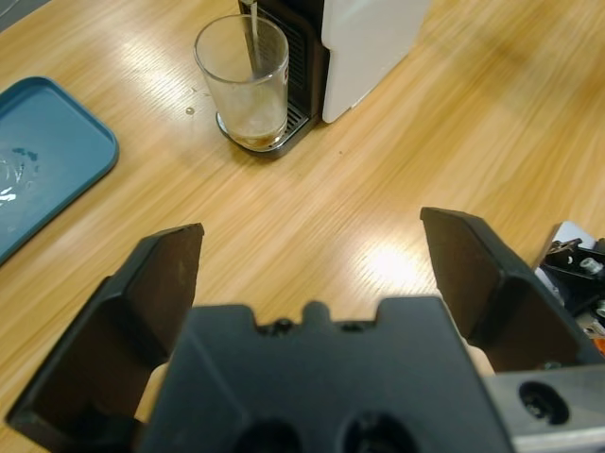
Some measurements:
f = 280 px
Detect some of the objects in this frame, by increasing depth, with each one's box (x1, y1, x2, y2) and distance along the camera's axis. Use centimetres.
- black mechanical device: [7, 209, 605, 453], 4.6 cm
- clear glass cup: [195, 15, 288, 151], 22.7 cm
- black white coffee machine: [251, 0, 430, 158], 23.6 cm
- black mechanical device: [540, 238, 605, 339], 26.7 cm
- blue tray: [0, 77, 118, 263], 29.7 cm

